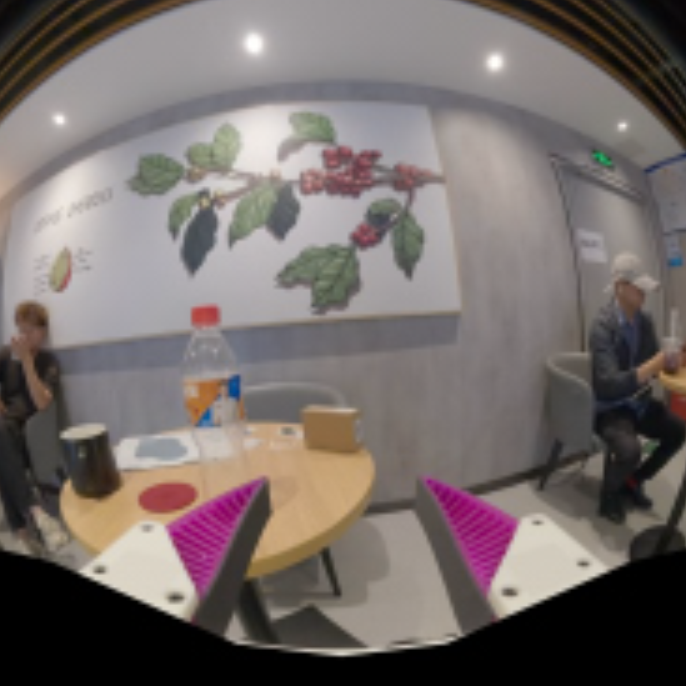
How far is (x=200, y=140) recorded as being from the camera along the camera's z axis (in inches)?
55.81

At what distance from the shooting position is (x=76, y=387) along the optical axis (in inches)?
56.87

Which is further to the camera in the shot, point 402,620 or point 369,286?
point 369,286

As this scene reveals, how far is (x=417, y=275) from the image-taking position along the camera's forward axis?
1.574 meters

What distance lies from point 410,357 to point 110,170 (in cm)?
208.0

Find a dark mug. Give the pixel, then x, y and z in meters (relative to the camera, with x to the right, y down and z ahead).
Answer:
[88,459], at (-0.380, 0.167, 0.350)

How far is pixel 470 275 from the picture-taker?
1.625 metres

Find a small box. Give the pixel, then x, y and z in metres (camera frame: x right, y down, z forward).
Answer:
(331,429), at (-0.021, 0.160, 0.596)

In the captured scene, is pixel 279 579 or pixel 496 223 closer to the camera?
pixel 279 579

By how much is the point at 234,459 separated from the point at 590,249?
8.087 feet

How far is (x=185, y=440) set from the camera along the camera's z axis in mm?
653

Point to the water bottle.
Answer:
(204,372)

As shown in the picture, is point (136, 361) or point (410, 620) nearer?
point (410, 620)

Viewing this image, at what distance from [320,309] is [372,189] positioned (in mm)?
670

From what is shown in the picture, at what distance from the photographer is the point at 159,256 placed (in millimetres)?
1435

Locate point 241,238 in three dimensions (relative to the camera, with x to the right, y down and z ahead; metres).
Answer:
(-0.485, -0.510, 1.475)

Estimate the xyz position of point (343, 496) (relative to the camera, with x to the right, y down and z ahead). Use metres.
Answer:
(0.000, 0.209, 0.414)

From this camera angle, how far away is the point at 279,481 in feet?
1.534

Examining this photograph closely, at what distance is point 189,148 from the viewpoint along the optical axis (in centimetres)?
141.4

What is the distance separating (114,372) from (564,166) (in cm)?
320.0

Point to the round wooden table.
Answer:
[298,489]
